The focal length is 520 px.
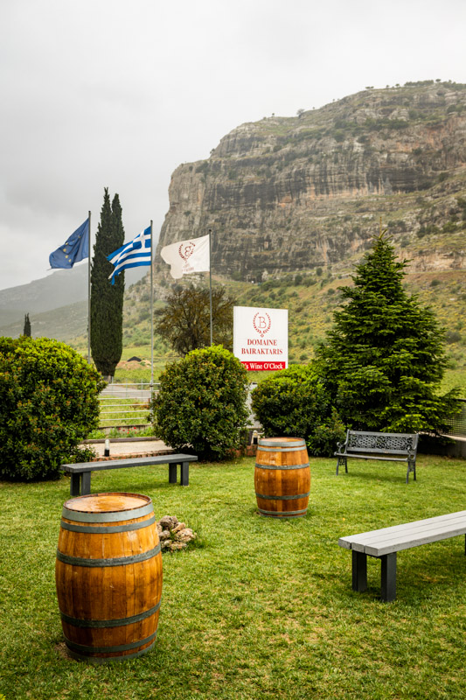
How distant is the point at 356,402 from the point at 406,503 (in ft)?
17.1

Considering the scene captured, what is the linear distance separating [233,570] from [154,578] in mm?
1749

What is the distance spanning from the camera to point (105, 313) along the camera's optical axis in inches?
1443

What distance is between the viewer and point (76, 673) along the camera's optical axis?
304 centimetres

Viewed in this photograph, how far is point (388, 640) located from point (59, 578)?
2195 millimetres

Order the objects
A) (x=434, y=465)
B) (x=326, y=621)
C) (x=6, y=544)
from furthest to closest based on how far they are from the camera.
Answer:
(x=434, y=465), (x=6, y=544), (x=326, y=621)

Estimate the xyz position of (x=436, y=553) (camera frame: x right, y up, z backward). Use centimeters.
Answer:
(211, -211, -539)

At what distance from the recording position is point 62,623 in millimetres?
3205

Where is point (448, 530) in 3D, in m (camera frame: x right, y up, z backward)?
(1.86, -1.56, -4.48)

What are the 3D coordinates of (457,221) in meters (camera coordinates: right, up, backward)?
(29.85, 17.02, -69.06)

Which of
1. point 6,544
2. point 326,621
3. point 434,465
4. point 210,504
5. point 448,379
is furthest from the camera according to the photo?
point 448,379

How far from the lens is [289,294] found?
71750mm

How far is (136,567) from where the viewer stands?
309cm

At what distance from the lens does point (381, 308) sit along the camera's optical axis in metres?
13.1

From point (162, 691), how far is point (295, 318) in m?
59.4

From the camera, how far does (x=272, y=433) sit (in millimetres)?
12406

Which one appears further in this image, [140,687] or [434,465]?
[434,465]

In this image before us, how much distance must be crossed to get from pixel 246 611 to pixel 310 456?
8626 mm

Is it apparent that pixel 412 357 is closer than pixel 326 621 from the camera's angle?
No

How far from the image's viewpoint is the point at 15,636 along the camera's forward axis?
11.4 feet

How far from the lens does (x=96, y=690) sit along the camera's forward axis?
2.90 metres

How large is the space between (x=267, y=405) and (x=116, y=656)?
30.4 ft

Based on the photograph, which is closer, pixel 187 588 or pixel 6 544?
pixel 187 588
